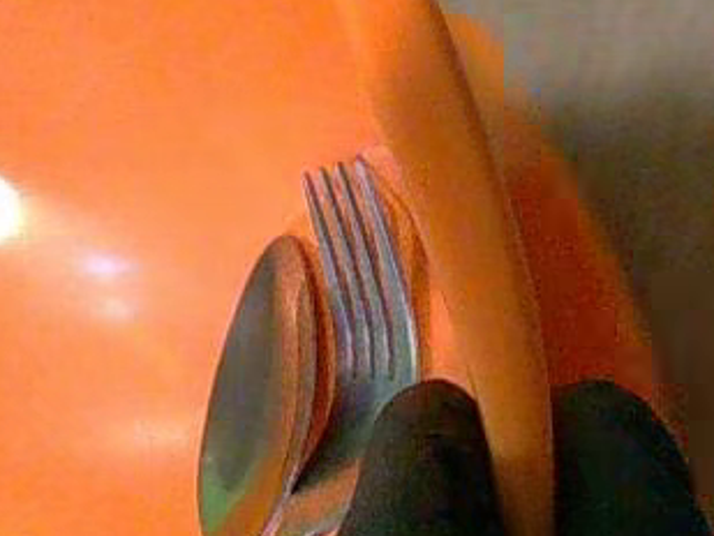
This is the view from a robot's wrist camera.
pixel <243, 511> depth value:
17.5 cm
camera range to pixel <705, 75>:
15.6 cm
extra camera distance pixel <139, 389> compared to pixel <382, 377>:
6.2 cm
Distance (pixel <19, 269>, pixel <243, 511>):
8.8 cm
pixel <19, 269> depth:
22.5 cm
